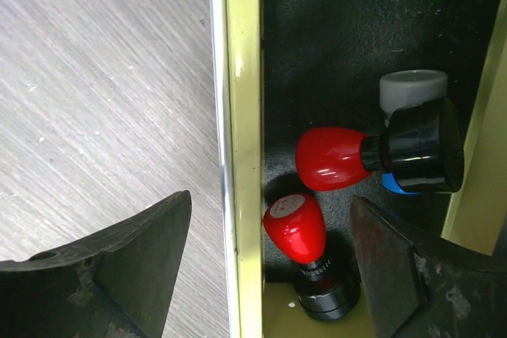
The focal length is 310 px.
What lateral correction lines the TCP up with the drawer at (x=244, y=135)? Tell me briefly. Around 9 millimeters left.
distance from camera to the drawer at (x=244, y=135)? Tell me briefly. Roughly 132 millimeters.
